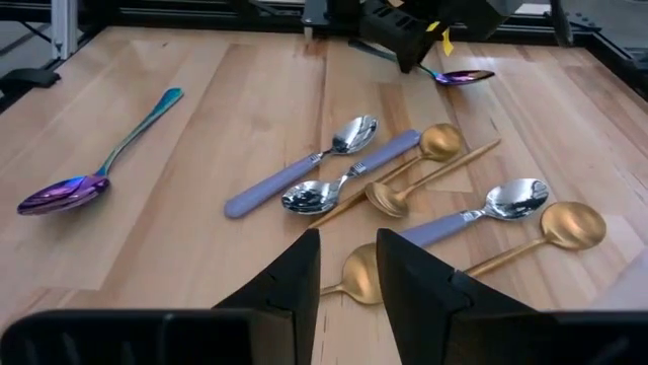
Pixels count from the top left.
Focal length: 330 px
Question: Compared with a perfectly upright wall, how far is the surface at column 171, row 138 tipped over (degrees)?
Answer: 90°.

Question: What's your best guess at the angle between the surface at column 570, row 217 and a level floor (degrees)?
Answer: 23°.

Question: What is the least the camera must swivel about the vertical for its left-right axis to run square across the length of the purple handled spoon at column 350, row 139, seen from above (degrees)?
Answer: 45°.

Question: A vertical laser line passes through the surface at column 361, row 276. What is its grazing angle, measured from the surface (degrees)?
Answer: 58°.

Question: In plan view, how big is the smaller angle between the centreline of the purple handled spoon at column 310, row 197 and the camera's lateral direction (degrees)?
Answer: 39°.

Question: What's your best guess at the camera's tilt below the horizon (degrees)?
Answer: 47°.

